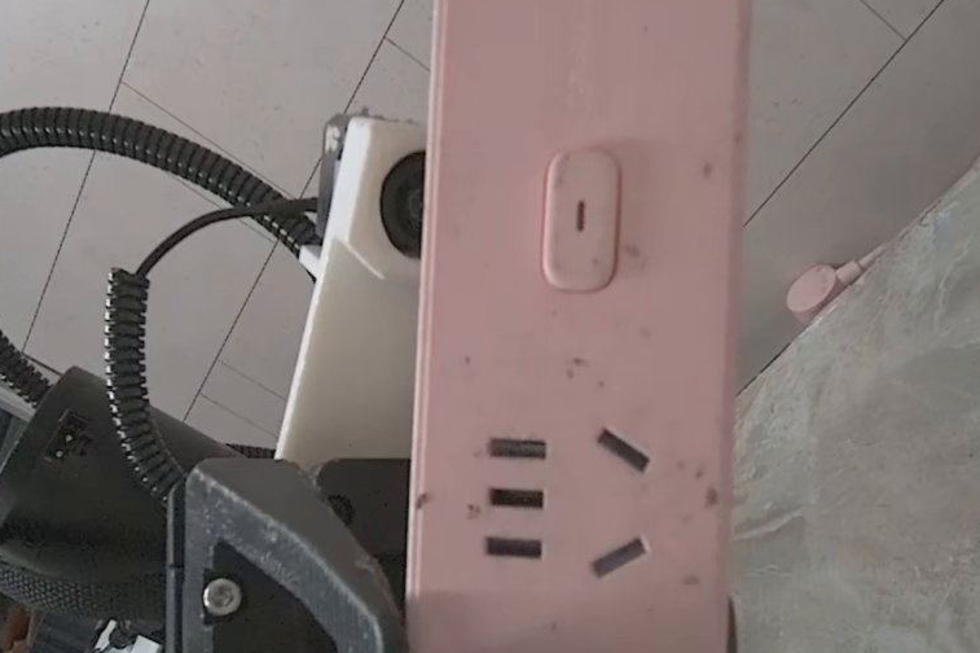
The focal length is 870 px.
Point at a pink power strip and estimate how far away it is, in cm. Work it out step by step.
Location: (589, 65)
Edge pixels: (414, 419), (730, 430)
Size in pixels = sqrt((730 - 414)**2 + (430 - 419)**2) = 316 px
Actual size ~ 3.9 cm
Distance = focal length * actual size / size in pixels = 870 * 3.9 / 316 = 10.7 cm
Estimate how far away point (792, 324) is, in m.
0.622
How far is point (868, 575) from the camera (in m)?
0.404
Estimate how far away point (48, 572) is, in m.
0.255
